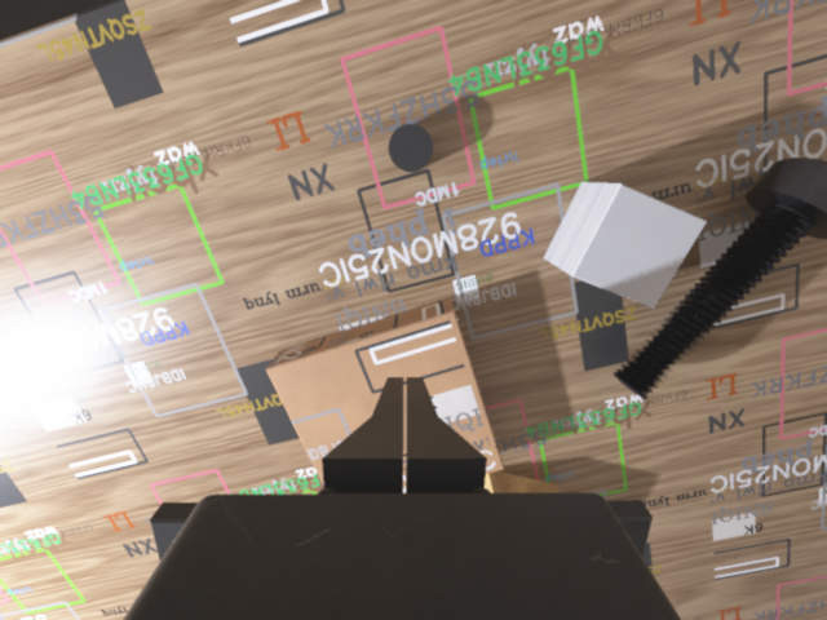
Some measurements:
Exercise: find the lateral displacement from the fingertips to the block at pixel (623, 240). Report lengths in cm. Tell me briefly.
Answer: Approximately 8.7 centimeters to the right.
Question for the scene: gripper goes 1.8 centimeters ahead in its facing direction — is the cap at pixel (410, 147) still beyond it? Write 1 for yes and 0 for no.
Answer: 1
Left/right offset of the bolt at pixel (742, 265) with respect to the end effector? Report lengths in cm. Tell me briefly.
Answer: Just about 14.9 centimeters to the right.
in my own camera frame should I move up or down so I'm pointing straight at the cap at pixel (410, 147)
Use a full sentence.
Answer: Shift up, then it points at the cap at pixel (410, 147).
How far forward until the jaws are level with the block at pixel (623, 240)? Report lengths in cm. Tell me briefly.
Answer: 1.1 centimeters or so.
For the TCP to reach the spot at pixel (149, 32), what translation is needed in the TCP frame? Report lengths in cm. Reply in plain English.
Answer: About 10.8 centimeters to the left, 14.0 centimeters up and 5.3 centimeters forward.
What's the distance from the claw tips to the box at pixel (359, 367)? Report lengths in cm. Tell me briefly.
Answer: About 3.9 centimeters.
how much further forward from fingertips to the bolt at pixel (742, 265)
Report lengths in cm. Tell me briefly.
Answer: 2.4 centimeters more.
